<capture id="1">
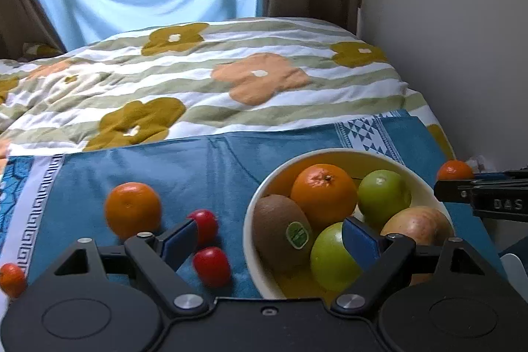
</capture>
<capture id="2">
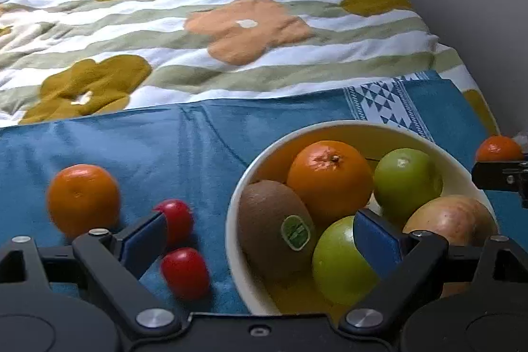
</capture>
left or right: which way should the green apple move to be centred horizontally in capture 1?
left
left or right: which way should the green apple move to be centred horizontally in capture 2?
left
